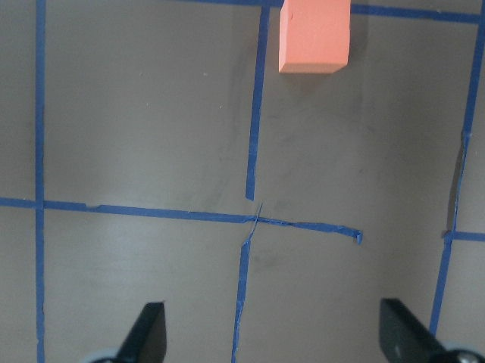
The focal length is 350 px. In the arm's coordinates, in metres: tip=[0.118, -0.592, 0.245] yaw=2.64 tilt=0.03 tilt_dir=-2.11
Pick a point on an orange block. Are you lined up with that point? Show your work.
Orange block: pixel (314, 26)
Where the gripper would land: (256, 216)
Offset right in the picture ≈ 0.055 m
Offset up in the picture ≈ 0.185 m
Picture right, in the arm's axes = (cos(yaw), sin(yaw)) = (cos(2.64), sin(2.64)) = (-0.877, 0.481)
Picture up, in the arm's axes = (-sin(yaw), cos(yaw)) = (-0.481, -0.877)
Move = offset right · picture right + offset up · picture up = 0.055 · (-0.877, 0.481) + 0.185 · (-0.481, -0.877) = (-0.137, -0.136) m
New position = tip + move = (0.118, -0.592) + (-0.137, -0.136) = (-0.019, -0.728) m
Length of the move = √((-0.137)² + (-0.136)²) = 0.193 m
Lined up (within 0.02 m)? 0.193 ≥ 0.02, so no
